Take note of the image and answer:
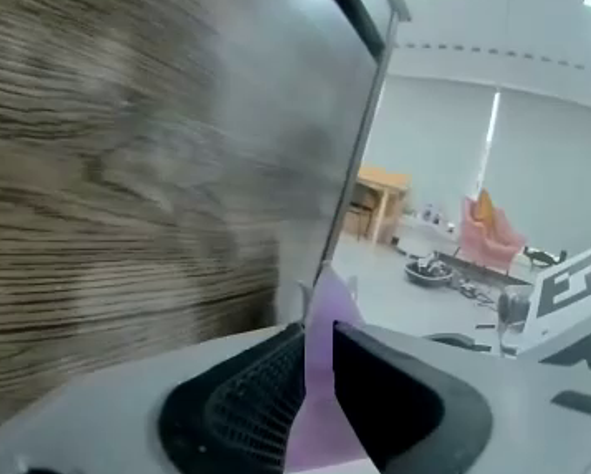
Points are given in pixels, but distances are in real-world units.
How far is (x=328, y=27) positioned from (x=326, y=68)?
28mm

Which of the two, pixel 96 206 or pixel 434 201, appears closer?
pixel 96 206

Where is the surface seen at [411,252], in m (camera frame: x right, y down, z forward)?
(1.420, 0.220, 2.917)

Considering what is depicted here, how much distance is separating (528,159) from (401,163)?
179.8cm

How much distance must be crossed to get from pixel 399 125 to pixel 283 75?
3.932 meters

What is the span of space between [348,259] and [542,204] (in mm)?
2736

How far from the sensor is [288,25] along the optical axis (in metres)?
0.108

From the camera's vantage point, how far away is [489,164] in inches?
106.71

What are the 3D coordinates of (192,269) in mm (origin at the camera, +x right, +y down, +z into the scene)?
(-53, 17, 127)

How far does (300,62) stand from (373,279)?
6.344 ft

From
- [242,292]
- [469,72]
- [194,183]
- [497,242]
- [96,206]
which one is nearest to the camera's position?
[96,206]

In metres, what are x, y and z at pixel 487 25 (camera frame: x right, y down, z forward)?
(2.243, -2.418, 1.806)

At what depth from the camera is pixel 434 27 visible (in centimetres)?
226.3

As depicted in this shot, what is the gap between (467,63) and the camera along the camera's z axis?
2536 mm

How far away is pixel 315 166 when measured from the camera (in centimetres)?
17.8

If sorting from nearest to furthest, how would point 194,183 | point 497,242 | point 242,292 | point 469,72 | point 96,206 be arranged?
point 96,206 < point 194,183 < point 242,292 < point 497,242 < point 469,72

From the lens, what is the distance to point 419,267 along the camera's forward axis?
1.982 meters

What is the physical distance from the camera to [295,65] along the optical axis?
0.124m

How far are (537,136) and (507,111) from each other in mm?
532

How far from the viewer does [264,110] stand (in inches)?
4.82

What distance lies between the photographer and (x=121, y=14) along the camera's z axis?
56mm

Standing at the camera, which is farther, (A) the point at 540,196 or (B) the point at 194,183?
(A) the point at 540,196
